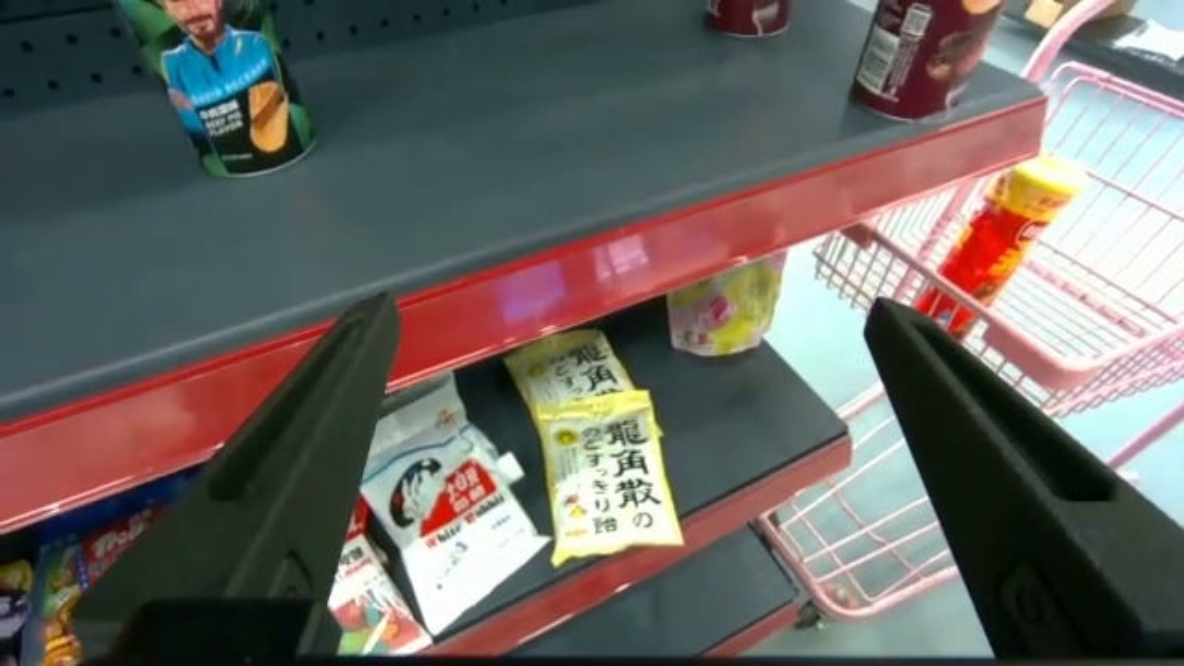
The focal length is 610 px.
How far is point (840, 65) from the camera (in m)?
0.43
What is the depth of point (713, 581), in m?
0.97
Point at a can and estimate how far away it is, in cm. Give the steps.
Location: (208, 39)
Opposite edges: (171, 99), (279, 41)
Apparent span = sqrt((279 - 171)**2 + (99 - 41)**2) = 123 px
Actual span ~ 6.3 cm
Distance from the camera = focal length * actual span / apparent span = 610 * 6.3 / 123 = 31.2 cm
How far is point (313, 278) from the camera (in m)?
0.28
